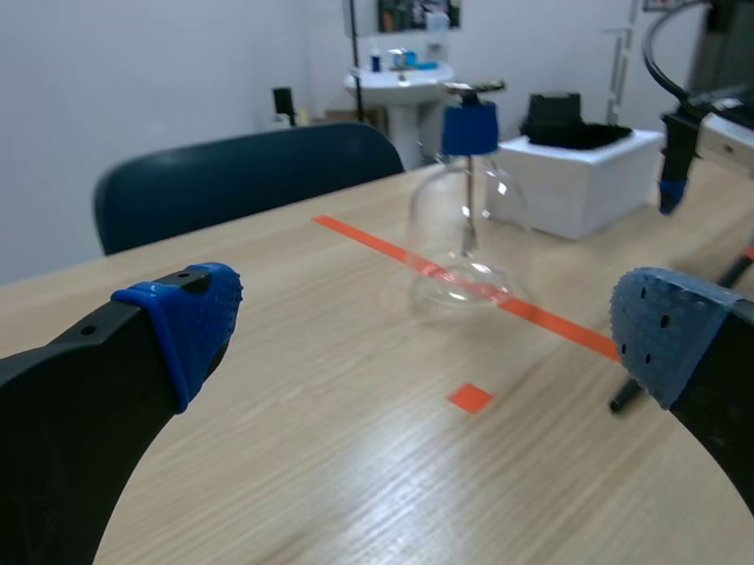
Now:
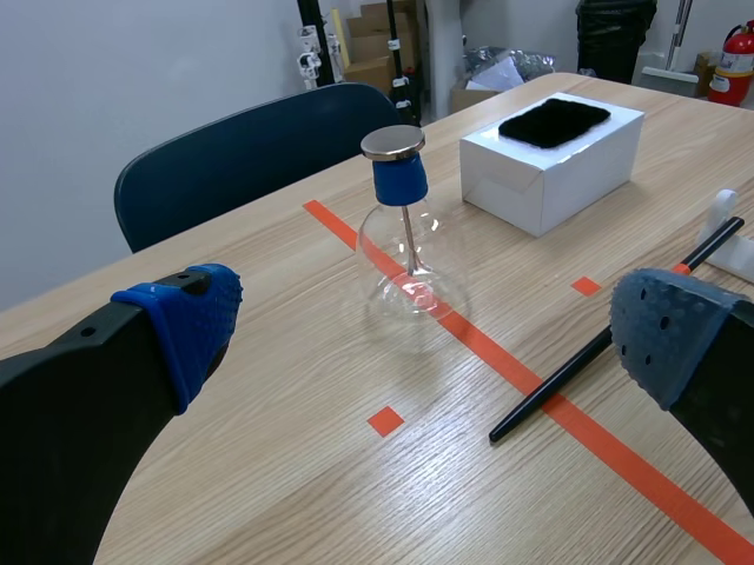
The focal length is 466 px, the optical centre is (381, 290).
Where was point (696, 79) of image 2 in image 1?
hidden
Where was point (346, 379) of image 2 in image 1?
[407, 359]
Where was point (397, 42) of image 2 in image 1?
hidden
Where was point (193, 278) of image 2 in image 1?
on the gripper
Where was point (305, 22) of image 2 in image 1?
[278, 111]
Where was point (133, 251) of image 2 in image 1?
[107, 253]
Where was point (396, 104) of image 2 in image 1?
hidden
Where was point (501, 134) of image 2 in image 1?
[532, 143]
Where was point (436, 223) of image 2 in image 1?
[502, 186]
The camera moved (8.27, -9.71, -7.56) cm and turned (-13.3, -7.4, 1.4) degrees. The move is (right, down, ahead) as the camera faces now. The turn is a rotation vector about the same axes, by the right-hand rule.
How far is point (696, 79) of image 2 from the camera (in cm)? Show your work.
Same point in image 1: hidden, so can't triangulate
Estimated depth ≈ 212.0 cm
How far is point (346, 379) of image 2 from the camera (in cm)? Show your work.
Same point in image 1: (407, 359)
Lens distortion: small
With the camera's turn undone = (407, 359) rotated by (13.3, 7.4, -1.4) degrees = (468, 249)
Parallax in y = 249 - 379 = -130 px
Pixels from centre = 249 - 290 = -41 px
Depth = (focal length × move down - pixels from centre × move ahead) / parallax = (466 × (-9.71) - (-41) × (-7.56)) / (-130) = (-4524.86 - 309.96) / (-130) = -4834.82 / (-130) = 37.2 cm
